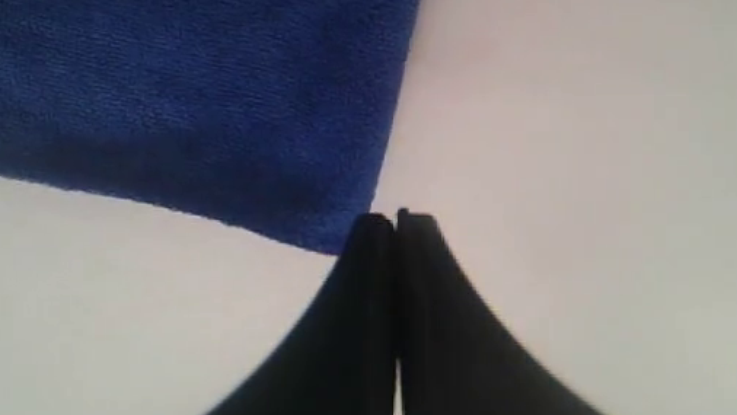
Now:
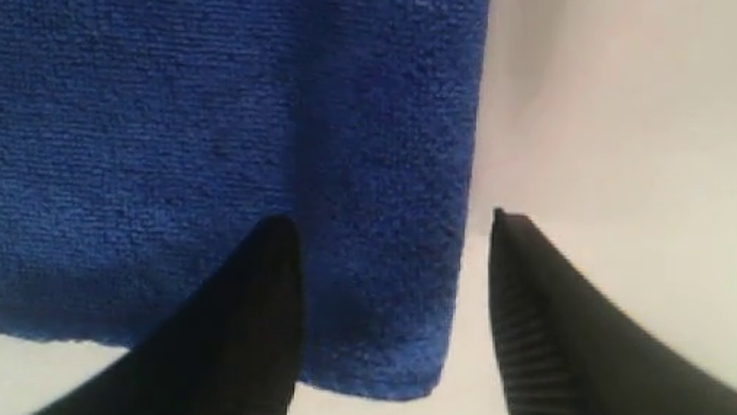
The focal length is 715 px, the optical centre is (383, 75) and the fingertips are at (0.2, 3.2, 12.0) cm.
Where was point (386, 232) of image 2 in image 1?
[331, 130]
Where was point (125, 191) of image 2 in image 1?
[145, 85]
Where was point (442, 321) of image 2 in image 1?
[362, 198]
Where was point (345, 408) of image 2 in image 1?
[281, 254]
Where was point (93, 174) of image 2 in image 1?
[124, 69]
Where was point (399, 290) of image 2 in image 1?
[336, 172]
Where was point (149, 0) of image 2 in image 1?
out of view
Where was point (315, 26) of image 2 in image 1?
out of view
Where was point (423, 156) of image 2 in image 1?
[364, 79]
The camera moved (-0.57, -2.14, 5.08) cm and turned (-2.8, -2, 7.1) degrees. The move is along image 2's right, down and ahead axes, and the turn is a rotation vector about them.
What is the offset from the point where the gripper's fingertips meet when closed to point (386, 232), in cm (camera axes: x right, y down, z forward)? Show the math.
Match in image 1: (331, 130)
Lens distortion: small
Corrected for the turn = (331, 130) rotated by (2.8, 2, -7.1) degrees = (361, 99)
Disparity in y = 99 - 232 = -133 px
Pixels from centre = 99 - 75 = 24 px
Depth = (focal length · move down - pixels from centre · move ahead) / disparity = (715 · (-2.14) - 24 · 5.08) / (-133) = (-1530.1 - 121.92) / (-133) = -1652.02 / (-133) = 12.4 cm
Right of the camera = (x - centre x) · depth / focal length = (386 - 383) · 12.4 / 715 = 0.1 cm
Down from the camera = (y - centre y) · depth / focal length = (232 - 75) · 12.4 / 715 = 2.7 cm
From the fingertips = (right, down, depth) - fingertips = (0.1, 2.7, 12.4) - (0.2, 3.2, 12.0) = (-0.1, -0.5, 0.4) cm
Would closing now pinch that exact spot? maybe
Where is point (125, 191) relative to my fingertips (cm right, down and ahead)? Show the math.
Match in image 1: (145, 85)
Lens distortion: small
Corrected for the turn = (145, 85) rotated by (2.8, 2, -7.1) degrees = (173, 78)
Disparity in y = 78 - 191 = -113 px
Pixels from centre = 78 - 75 = 3 px
Depth = (focal length · move down - pixels from centre · move ahead) / disparity = (715 · (-2.14) - 3 · 5.08) / (-113) = (-1530.1 - 15.24) / (-113) = -1545.34 / (-113) = 13.7 cm
Right of the camera = (x - centre x) · depth / focal length = (125 - 383) · 13.7 / 715 = -4.9 cm
Down from the camera = (y - centre y) · depth / focal length = (191 - 75) · 13.7 / 715 = 2.2 cm
From the fingertips = (right, down, depth) - fingertips = (-4.9, 2.2, 13.7) - (0.2, 3.2, 12.0) = (-5.1, -1.0, 1.7) cm
Would closing now pinch that exact spot? no
